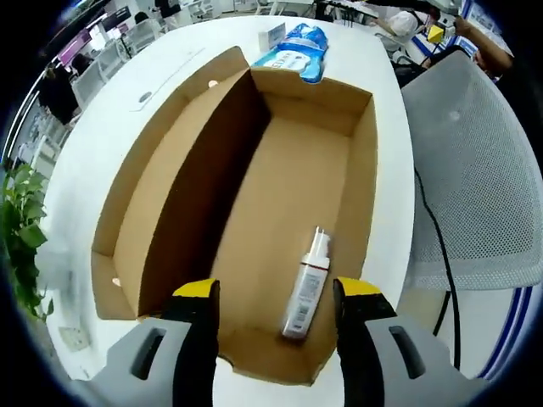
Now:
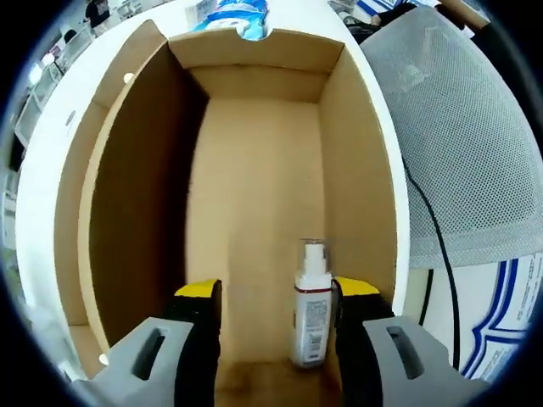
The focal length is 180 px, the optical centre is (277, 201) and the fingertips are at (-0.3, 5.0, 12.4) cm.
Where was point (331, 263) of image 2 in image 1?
[331, 253]
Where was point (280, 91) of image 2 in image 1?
[324, 122]
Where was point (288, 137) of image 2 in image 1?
[322, 159]
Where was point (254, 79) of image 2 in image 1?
[307, 109]
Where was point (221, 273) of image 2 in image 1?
[250, 251]
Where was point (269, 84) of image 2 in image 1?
[317, 115]
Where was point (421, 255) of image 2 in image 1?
[429, 276]
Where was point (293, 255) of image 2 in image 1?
[306, 242]
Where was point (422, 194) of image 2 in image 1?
[434, 220]
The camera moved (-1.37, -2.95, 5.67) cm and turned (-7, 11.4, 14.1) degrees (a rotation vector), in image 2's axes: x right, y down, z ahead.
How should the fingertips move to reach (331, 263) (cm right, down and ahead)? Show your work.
Same point in image 1: (331, 253)
Lens distortion: small
Corrected for the turn = (331, 253) rotated by (7, -11.4, -14.1) degrees = (301, 219)
Parallax in y = 219 - 263 = -44 px
Pixels from centre = 219 - 201 = 18 px
Depth = (focal length · move down - pixels from centre · move ahead) / parallax = (180 · (-2.95) - 18 · 5.67) / (-44) = (-531 - 102.06) / (-44) = -633.06 / (-44) = 14.4 cm
Right of the camera ≈ 4.6 cm
Down from the camera ≈ 5.3 cm
From the fingertips = (right, down, depth) - fingertips = (4.6, 5.3, 14.4) - (-0.3, 5.0, 12.4) = (4.9, 0.3, 2.0) cm
Would the fingertips close on that exact spot? no
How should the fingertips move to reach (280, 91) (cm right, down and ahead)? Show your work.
Same point in image 1: (324, 122)
Lens distortion: too large to triangulate
Depth ≈ 16.4 cm
Right of the camera ≈ 0.3 cm
Down from the camera ≈ -11.7 cm
From the fingertips = (right, down, depth) - fingertips = (0.3, -11.7, 16.4) - (-0.3, 5.0, 12.4) = (0.6, -16.7, 4.0) cm
Would the fingertips close on that exact spot? no
